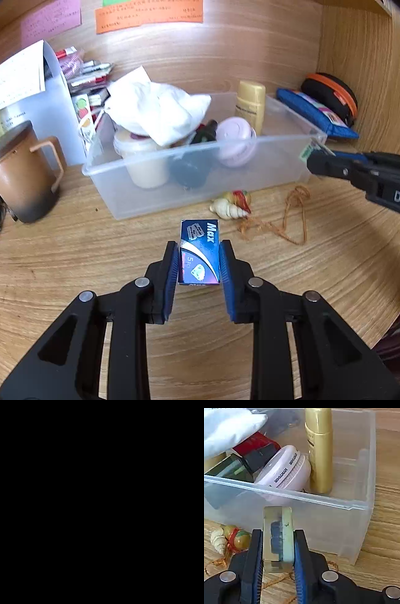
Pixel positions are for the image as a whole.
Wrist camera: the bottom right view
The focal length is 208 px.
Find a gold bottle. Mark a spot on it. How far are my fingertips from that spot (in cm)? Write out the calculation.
Where the fingertips would meet: pixel (277, 543), depth ≈ 12.9 cm
Gold bottle: pixel (318, 444), depth ≈ 18.8 cm
Ahead = object depth - fingertip depth = 18.8 - 12.9 = 5.9 cm
Right of the fingertips ≈ 3.9 cm
Down from the fingertips ≈ -7.5 cm
Distance = √(ahead² + right² + down²) = √(5.9² + 3.9² + (-7.5)²) = 10.3 cm
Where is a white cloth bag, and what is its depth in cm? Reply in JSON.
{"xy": [208, 427], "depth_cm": 20.0}
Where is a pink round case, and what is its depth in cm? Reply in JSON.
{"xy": [289, 469], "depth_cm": 19.2}
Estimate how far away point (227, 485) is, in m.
0.163
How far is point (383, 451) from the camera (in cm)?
28.7
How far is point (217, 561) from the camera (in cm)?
19.0
